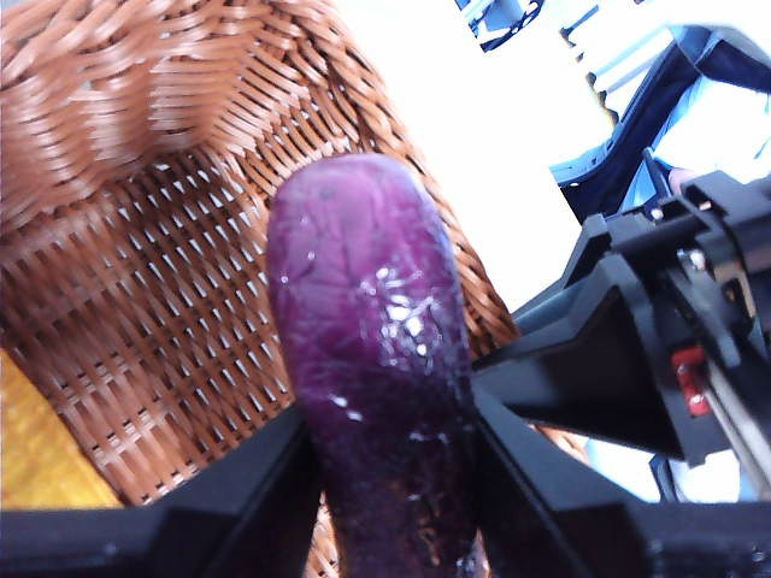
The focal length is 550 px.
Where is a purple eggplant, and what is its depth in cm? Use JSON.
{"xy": [368, 304], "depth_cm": 8.2}
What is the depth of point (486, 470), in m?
0.093
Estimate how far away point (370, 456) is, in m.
0.090
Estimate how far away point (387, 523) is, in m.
0.094
